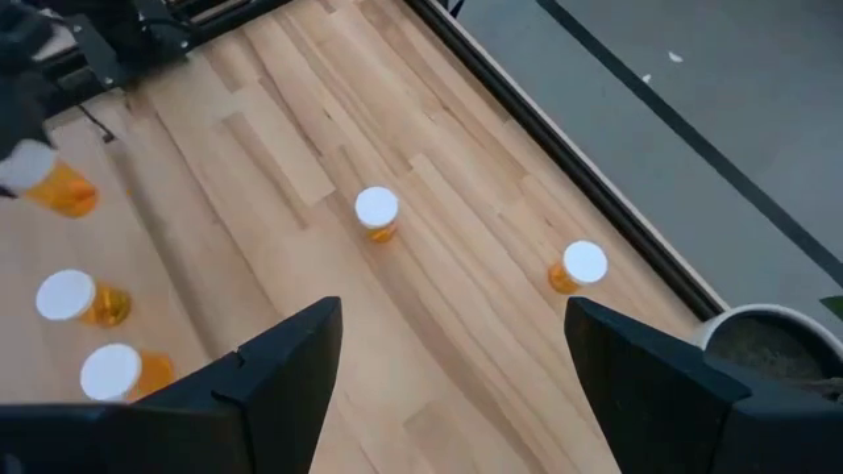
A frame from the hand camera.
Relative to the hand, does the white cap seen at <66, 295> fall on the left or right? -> Left
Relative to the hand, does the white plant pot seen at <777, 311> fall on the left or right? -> Right
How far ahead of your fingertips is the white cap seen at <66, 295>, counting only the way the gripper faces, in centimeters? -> 23.1 cm
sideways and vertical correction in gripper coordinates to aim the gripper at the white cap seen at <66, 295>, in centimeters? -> Left 31.8 cm and down 11.9 cm
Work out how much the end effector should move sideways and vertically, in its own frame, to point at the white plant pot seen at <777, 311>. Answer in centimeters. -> Right 29.0 cm and down 12.5 cm
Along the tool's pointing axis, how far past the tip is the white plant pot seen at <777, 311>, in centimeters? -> 21.5 cm
